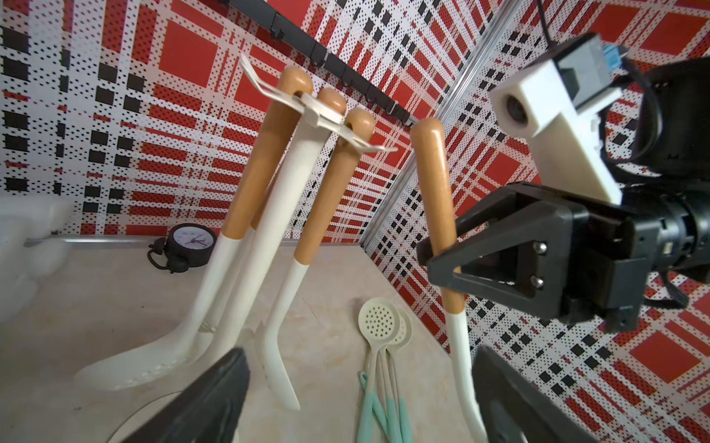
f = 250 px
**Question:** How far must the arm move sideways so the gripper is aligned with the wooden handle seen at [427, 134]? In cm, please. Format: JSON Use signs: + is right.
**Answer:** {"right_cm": 3.7}

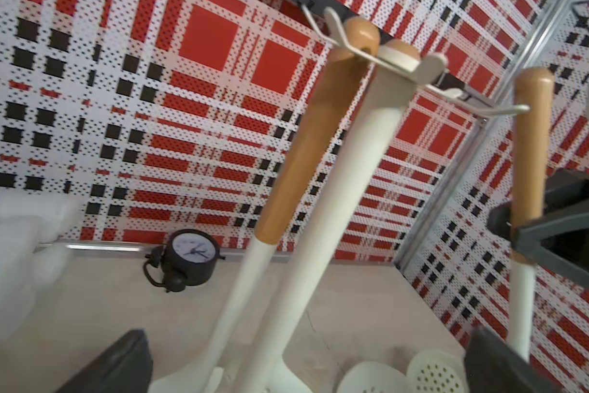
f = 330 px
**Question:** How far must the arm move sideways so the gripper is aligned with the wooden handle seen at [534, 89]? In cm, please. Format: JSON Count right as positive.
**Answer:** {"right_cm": 13.5}

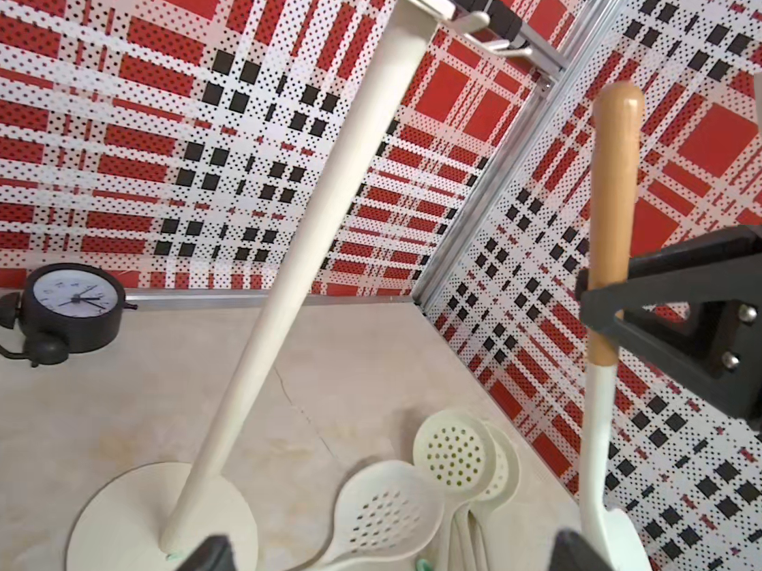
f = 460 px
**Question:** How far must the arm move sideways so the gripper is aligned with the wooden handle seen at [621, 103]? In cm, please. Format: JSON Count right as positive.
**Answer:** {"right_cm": 9.7}

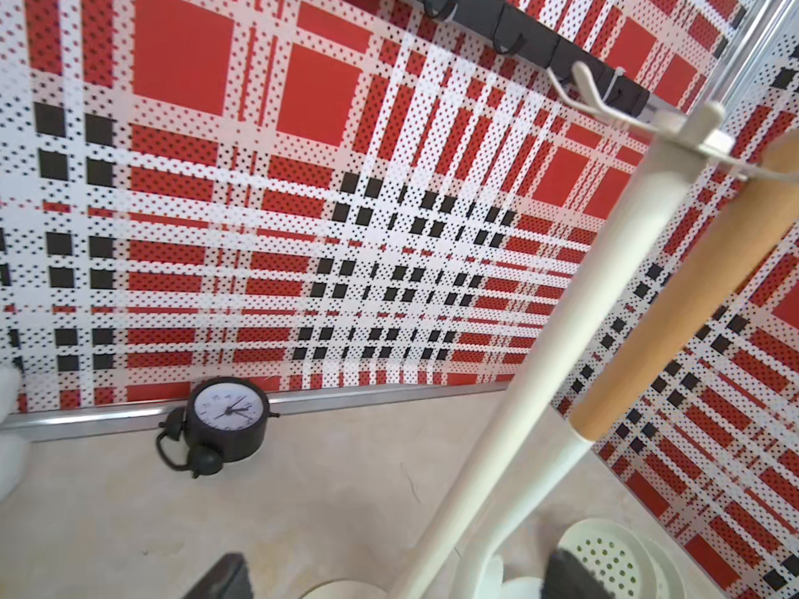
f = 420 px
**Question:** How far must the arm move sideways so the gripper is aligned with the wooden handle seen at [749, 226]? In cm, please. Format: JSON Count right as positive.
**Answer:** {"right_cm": 11.3}

